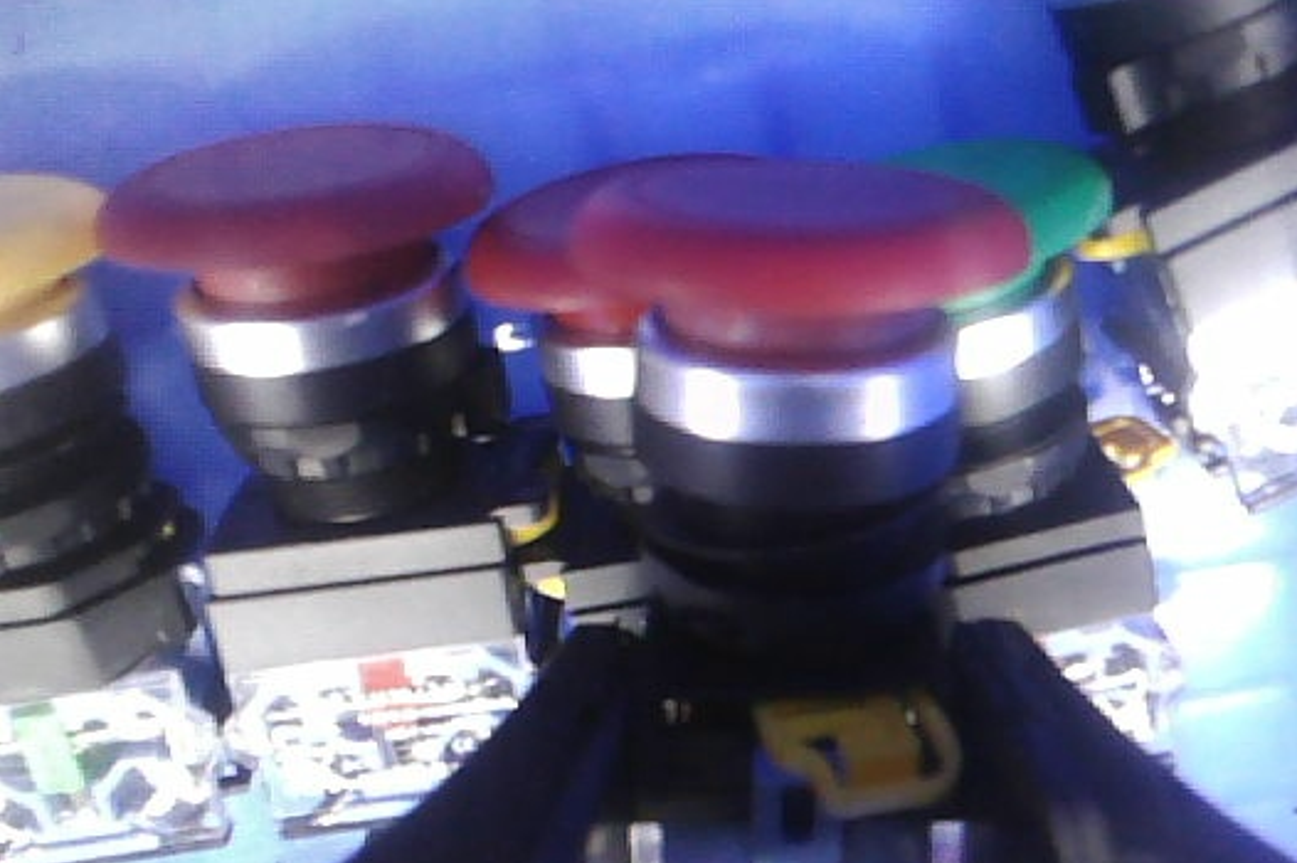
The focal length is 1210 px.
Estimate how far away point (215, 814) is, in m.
0.145
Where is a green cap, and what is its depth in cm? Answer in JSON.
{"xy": [1046, 191], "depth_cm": 12.5}
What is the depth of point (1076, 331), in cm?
13.4
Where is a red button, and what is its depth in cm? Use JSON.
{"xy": [800, 240], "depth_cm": 9.0}
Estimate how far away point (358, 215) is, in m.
0.113
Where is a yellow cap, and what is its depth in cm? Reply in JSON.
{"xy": [28, 240], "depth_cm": 11.9}
